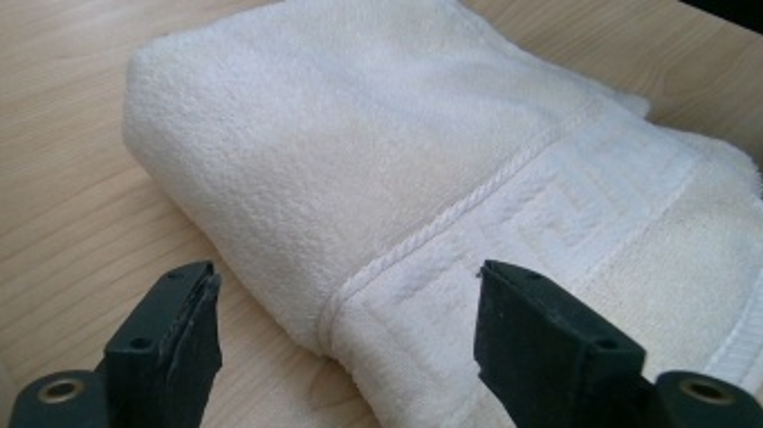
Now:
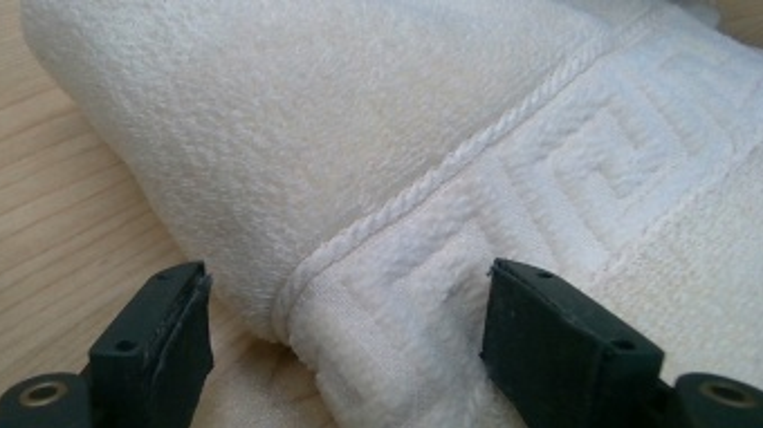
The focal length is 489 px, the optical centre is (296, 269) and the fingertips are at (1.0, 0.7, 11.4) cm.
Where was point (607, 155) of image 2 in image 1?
[556, 216]
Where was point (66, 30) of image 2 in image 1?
[160, 135]
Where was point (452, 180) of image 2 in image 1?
[441, 233]
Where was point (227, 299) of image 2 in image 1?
[285, 323]
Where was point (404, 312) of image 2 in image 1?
[409, 323]
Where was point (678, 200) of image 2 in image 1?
[612, 248]
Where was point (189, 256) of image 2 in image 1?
[255, 294]
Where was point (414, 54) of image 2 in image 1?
[409, 150]
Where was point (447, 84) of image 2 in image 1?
[434, 169]
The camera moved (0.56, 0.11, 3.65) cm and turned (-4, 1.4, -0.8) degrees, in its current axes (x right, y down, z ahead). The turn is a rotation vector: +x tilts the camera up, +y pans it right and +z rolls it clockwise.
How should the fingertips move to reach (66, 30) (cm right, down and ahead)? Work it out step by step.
Same point in image 1: (160, 135)
Lens distortion: small
Corrected for the turn = (160, 135) rotated by (4, -1.4, 0.8) degrees = (146, 94)
Shift in x = 146 - 66 = 80 px
Pixels from centre = 146 - 296 = -150 px
Depth = (focal length · move right - pixels from centre · move ahead) / shift = (489 · 0.56 - (-150) · 3.65) / 80 = (273.84 - (-547.5)) / 80 = 821.34 / 80 = 10.3 cm
Right of the camera = (x - centre x) · depth / focal length = (66 - 296) · 10.3 / 489 = -4.8 cm
Down from the camera = (y - centre y) · depth / focal length = (30 - 269) · 10.3 / 489 = -5.0 cm
From the fingertips = (right, down, depth) - fingertips = (-4.8, -5.0, 10.3) - (1.0, 0.7, 11.4) = (-5.8, -5.7, -1.1) cm
Is that point where the fingertips would close? no
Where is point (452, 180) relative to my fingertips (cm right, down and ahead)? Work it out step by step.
Same point in image 1: (441, 233)
Lens distortion: small
Corrected for the turn = (441, 233) rotated by (4, -1.4, 0.8) degrees = (430, 201)
Shift in x = 430 - 452 = -22 px
Pixels from centre = 430 - 296 = 134 px
Depth = (focal length · move right - pixels from centre · move ahead) / shift = (489 · 0.56 - 134 · 3.65) / (-22) = (273.84 - 489.1) / (-22) = -215.26 / (-22) = 9.8 cm
Right of the camera = (x - centre x) · depth / focal length = (452 - 296) · 9.8 / 489 = 3.1 cm
Down from the camera = (y - centre y) · depth / focal length = (180 - 269) · 9.8 / 489 = -1.8 cm
From the fingertips = (right, down, depth) - fingertips = (3.1, -1.8, 9.8) - (1.0, 0.7, 11.4) = (2.1, -2.5, -1.6) cm
Is that point where the fingertips would close? no
